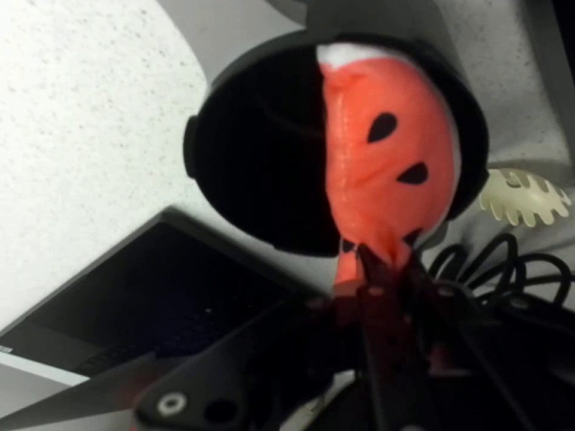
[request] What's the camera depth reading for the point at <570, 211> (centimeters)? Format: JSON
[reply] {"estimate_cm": 29.5}
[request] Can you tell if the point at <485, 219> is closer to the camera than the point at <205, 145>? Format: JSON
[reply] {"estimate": false}
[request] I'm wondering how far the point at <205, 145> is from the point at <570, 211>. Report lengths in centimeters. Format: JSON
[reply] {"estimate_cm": 26.0}
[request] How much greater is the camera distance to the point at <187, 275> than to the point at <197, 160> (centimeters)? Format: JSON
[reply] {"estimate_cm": 19.5}
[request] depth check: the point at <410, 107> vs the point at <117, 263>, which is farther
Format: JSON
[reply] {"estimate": "point at <117, 263>"}
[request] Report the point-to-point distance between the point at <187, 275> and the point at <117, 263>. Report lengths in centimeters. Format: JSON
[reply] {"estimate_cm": 5.5}
